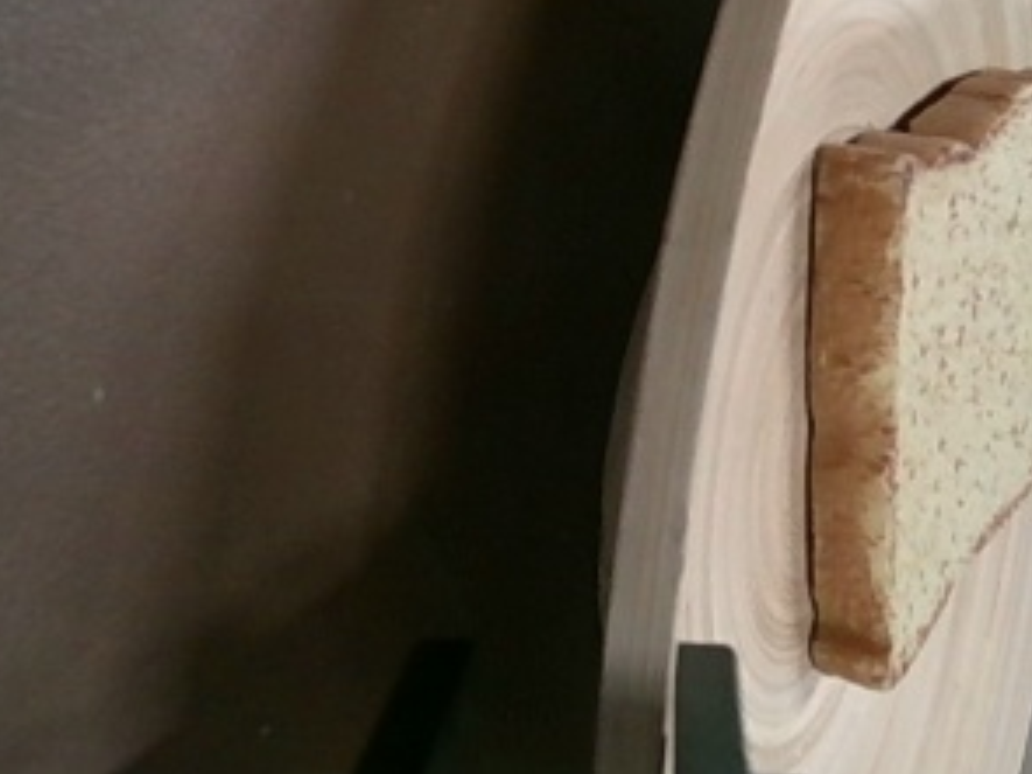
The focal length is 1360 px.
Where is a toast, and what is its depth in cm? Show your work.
Pixel: (963, 351)
Edges: (951, 599), (967, 74)
Span in pixels = √((967 − 951)² + (599 − 74)²) = 525 px
Physical span ≈ 12.0 cm
Distance from the camera = focal length × physical span / span in pixels = 1360 × 12.0 / 525 = 31.1 cm
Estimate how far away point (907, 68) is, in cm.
29.3
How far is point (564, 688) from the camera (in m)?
0.22
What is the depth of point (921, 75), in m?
0.30
